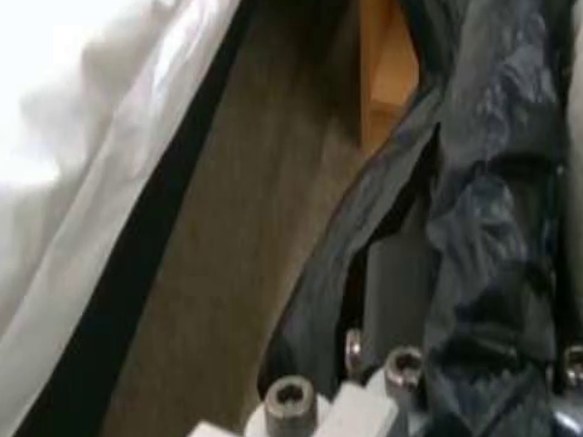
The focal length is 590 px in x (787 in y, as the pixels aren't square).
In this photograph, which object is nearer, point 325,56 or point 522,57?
point 522,57

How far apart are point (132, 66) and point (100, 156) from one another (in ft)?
0.106

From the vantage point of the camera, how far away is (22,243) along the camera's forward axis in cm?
19.6

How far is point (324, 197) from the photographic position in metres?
0.745

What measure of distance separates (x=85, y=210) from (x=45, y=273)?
0.024m

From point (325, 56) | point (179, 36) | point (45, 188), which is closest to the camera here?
point (45, 188)

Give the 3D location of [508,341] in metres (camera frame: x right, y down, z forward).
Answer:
(0.034, 0.015, 0.089)

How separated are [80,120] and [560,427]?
0.596ft

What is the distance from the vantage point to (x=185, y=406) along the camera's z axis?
2.056ft

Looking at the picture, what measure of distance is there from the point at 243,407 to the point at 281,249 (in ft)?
0.504

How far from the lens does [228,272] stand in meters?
0.702

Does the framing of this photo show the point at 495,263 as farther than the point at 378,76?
No

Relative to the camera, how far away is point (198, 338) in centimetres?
66.4

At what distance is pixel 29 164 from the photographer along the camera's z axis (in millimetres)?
199

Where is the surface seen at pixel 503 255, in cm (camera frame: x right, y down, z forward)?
(3.4, 0.4, 9.1)

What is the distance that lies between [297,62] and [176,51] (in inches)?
23.91

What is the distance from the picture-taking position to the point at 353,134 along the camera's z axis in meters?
0.793

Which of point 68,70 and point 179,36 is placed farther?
point 179,36

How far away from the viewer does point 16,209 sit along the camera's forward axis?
7.65 inches

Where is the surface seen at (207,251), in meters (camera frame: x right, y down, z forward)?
(-0.094, 0.029, 0.717)

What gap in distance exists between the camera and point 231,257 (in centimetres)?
71.1

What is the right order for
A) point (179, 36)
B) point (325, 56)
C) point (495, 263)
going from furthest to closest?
point (325, 56) > point (179, 36) > point (495, 263)

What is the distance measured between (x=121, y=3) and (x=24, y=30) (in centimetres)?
4.4
